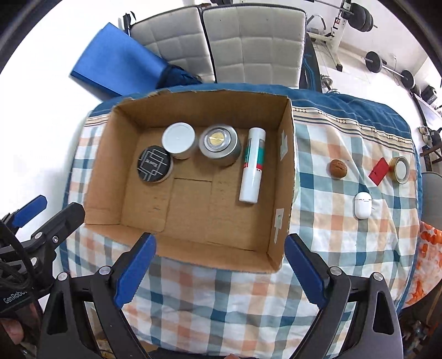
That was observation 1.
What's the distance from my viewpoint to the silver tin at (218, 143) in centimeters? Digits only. 27.0
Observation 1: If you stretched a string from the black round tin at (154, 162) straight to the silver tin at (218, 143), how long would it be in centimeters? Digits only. 13.3
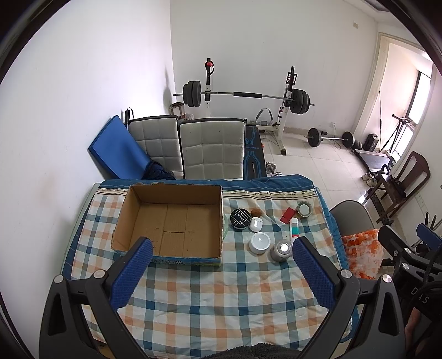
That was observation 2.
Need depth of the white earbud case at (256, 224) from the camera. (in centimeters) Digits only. 57.6
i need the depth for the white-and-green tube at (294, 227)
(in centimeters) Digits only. 56.0
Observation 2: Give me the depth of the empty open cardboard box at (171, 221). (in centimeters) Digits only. 58.6
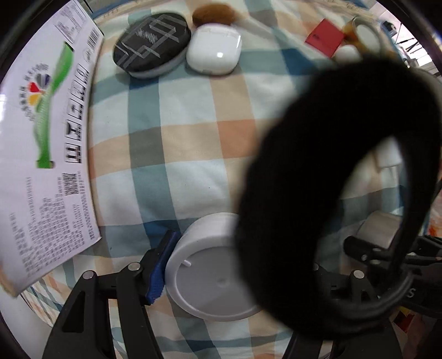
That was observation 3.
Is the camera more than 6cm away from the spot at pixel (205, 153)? Yep
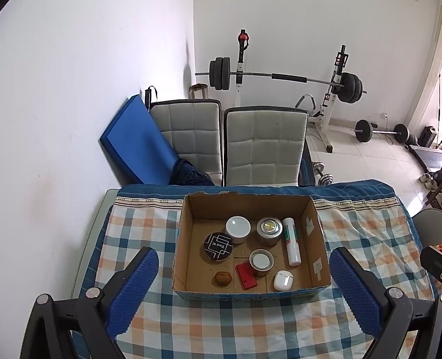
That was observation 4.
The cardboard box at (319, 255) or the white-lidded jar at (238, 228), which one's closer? cardboard box
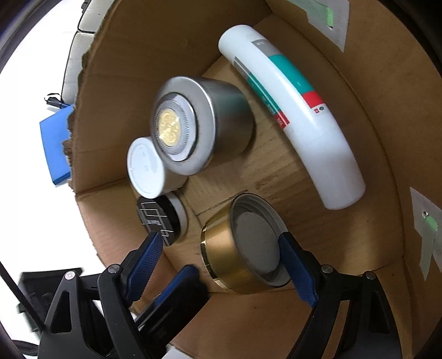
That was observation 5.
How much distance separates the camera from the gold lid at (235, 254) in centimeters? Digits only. 7.9
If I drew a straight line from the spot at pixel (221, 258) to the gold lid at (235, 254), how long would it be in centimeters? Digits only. 1.0
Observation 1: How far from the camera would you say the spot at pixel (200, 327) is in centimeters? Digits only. 26.4
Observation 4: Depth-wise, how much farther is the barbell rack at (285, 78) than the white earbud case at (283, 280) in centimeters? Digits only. 125.8
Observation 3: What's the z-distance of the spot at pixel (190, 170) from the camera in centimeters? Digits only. 10.6
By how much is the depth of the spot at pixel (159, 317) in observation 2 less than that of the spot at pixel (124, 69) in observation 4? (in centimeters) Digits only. 37.5
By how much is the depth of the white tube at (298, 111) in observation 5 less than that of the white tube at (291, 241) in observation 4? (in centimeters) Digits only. 42.8
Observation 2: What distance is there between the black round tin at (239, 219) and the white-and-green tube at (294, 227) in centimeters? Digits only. 20.3
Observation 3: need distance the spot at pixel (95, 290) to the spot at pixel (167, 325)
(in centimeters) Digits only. 9.8
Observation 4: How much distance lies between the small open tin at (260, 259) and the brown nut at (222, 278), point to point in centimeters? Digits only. 10.6
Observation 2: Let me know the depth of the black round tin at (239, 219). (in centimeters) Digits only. 58.4
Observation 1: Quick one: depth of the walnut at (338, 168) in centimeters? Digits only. 26.7
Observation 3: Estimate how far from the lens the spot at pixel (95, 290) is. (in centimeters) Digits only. 5.0
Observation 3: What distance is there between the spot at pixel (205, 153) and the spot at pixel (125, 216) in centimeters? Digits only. 7.2
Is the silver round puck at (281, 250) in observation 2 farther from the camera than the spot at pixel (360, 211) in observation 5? Yep
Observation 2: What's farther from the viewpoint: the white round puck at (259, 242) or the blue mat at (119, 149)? blue mat
